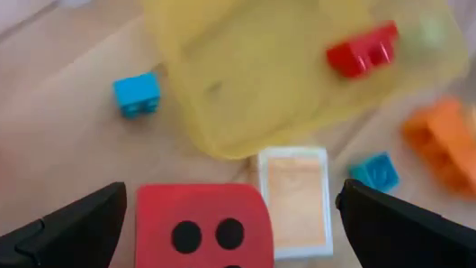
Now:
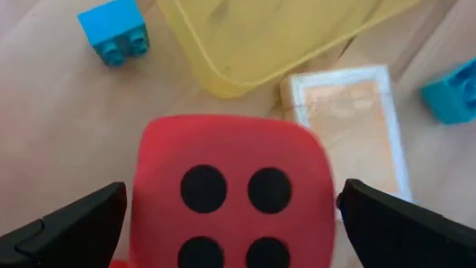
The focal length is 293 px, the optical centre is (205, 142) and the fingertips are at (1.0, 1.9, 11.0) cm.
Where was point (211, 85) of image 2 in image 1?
[201, 145]
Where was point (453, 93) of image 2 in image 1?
[368, 175]
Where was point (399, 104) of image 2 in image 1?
[333, 177]
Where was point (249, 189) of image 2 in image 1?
[216, 233]
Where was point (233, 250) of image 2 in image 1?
out of view
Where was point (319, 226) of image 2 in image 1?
[263, 256]
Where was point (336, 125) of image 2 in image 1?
[286, 188]
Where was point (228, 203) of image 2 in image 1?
[203, 245]
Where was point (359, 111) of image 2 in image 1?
[304, 180]
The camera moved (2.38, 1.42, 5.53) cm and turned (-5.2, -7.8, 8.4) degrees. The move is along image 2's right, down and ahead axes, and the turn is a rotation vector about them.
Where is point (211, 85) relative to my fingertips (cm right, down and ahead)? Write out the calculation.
Same point in image 1: (201, 145)
Lens distortion: small
Corrected for the turn = (201, 145) rotated by (5.2, 7.8, -8.4) degrees = (240, 116)
Shift in y = 116 - 85 = 31 px
Pixels from centre = 116 - 142 = -26 px
Depth = (focal length * move down - pixels from centre * move ahead) / shift = (293 * 1.42 - (-26) * 5.53) / 31 = (416.06 - (-143.78)) / 31 = 559.84 / 31 = 18.1 cm
Right of the camera = (x - centre x) * depth / focal length = (211 - 205) * 18.1 / 293 = 0.4 cm
Down from the camera = (y - centre y) * depth / focal length = (85 - 142) * 18.1 / 293 = -3.5 cm
Offset = (right, down, depth) - fingertips = (0.4, -3.5, 18.1) - (1.0, 1.9, 11.0) = (-0.6, -5.4, 7.1) cm
If I closed now, would that point be between the fingertips? no
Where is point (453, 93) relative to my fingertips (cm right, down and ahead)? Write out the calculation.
Same point in image 1: (368, 175)
Lens distortion: small
Corrected for the turn = (368, 175) rotated by (5.2, 7.8, -8.4) degrees = (426, 121)
Shift in y = 121 - 93 = 28 px
Pixels from centre = 121 - 142 = -21 px
Depth = (focal length * move down - pixels from centre * move ahead) / shift = (293 * 1.42 - (-21) * 5.53) / 28 = (416.06 - (-116.13)) / 28 = 532.19 / 28 = 19.0 cm
Right of the camera: about 16.3 cm
Down from the camera: about -3.2 cm
Offset = (right, down, depth) - fingertips = (16.3, -3.2, 19.0) - (1.0, 1.9, 11.0) = (15.3, -5.1, 8.0) cm
If I closed now, would that point be between the fingertips? no
